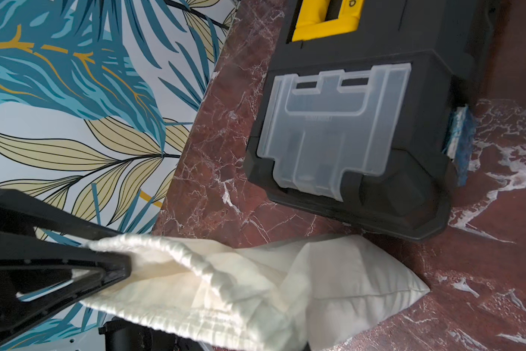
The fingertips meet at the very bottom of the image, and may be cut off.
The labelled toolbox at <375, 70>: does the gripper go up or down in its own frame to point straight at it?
up
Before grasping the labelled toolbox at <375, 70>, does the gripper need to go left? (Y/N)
N
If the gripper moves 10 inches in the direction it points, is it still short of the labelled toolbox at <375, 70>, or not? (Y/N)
N
